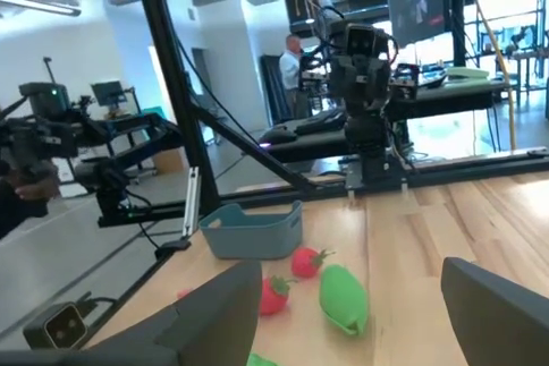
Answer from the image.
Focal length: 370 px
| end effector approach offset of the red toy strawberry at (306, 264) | 33 centimeters |
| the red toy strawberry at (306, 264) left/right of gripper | left |
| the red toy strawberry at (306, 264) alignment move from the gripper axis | left: 3 centimeters / down: 19 centimeters |
